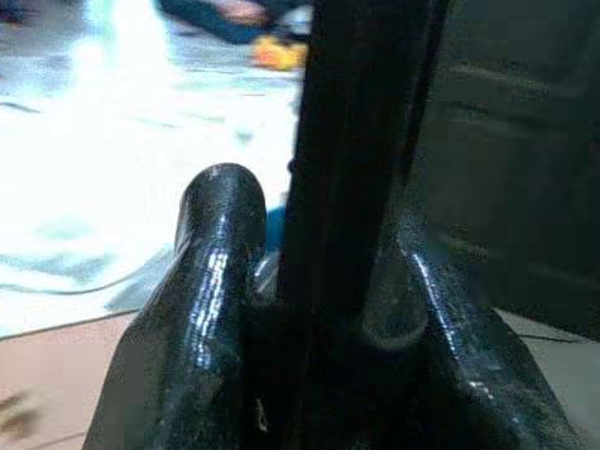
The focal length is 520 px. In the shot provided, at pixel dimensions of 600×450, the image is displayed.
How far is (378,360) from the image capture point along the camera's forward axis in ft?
0.191

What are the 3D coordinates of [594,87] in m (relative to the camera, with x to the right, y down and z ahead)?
(0.563, -0.264, 1.009)

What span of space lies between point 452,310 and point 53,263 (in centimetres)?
129.2

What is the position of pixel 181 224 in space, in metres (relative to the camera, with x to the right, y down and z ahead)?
(-0.021, 0.000, 0.089)

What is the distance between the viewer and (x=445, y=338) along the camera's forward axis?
0.200ft

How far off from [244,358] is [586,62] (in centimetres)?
112.7

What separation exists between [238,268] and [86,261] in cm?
127.1

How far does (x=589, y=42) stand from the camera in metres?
0.973

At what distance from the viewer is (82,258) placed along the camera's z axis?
4.052 feet

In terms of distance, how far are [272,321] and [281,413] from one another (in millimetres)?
12

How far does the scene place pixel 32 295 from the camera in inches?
43.62

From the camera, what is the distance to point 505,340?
61mm

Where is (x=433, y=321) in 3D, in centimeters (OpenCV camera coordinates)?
(1.6, 1.1, 6.3)

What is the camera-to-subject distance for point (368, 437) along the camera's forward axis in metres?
0.064

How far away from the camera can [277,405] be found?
0.206 feet

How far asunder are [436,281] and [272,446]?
0.030m

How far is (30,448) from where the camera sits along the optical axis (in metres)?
0.853
